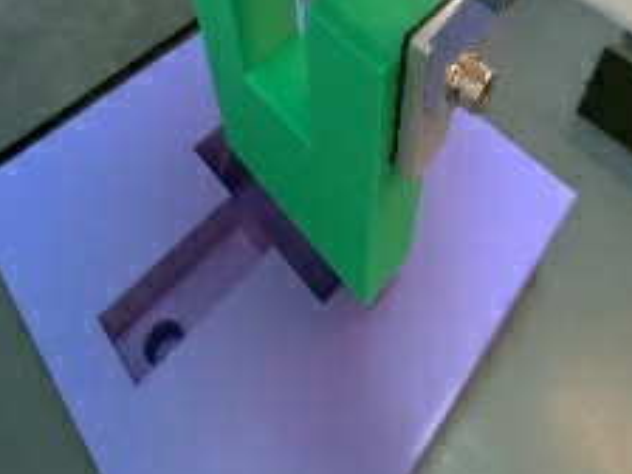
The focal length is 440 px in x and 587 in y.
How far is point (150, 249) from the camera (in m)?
0.21
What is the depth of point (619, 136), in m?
0.33
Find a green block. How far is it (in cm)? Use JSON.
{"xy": [308, 145], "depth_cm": 16.4}
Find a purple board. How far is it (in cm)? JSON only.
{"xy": [286, 421], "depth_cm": 17.8}
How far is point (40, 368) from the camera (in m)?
0.24
